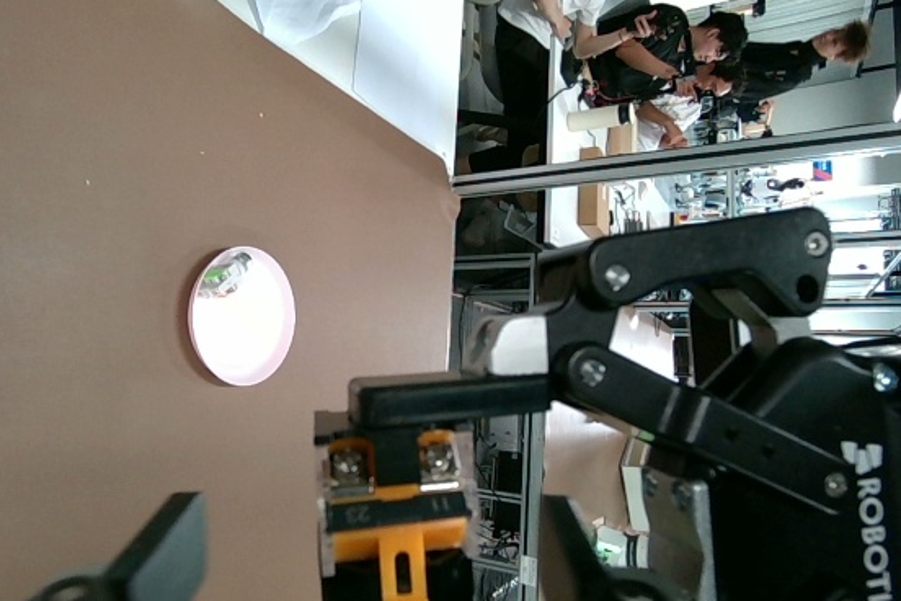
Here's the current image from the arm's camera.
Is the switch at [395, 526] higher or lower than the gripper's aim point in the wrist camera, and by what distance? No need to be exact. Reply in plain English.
I'd say 0.02 metres up.

